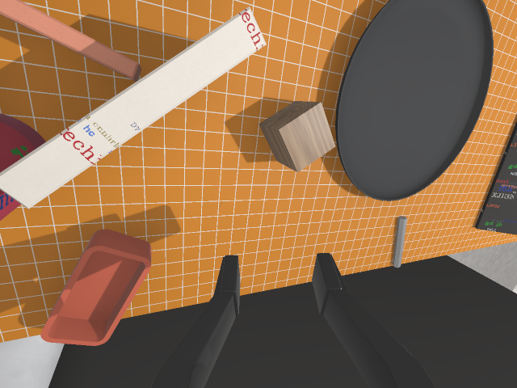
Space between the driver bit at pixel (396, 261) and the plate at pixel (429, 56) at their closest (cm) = 3.5
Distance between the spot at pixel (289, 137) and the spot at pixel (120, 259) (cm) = 13.9
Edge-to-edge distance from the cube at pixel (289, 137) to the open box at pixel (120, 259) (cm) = 11.1
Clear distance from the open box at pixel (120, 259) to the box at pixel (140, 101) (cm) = 4.5
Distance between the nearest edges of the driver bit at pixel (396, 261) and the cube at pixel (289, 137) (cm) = 15.6
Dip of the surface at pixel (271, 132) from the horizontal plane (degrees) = 90
